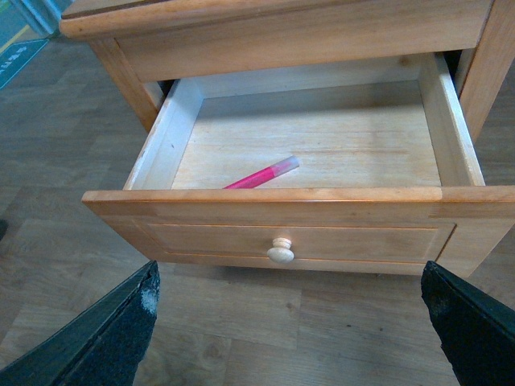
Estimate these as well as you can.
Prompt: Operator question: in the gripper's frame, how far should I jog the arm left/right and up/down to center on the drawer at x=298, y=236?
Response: 2.9 centimetres to the right and 11.1 centimetres down.

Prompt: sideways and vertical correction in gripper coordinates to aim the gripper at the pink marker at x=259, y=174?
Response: 0.7 centimetres to the left and 11.0 centimetres down.

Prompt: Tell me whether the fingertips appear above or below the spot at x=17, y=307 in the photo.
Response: Above.

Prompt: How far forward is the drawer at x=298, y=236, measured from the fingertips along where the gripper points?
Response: 16.3 centimetres.

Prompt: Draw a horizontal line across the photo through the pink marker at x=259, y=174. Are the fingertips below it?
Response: Yes.

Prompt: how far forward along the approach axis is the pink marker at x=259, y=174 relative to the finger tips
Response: 29.3 centimetres.

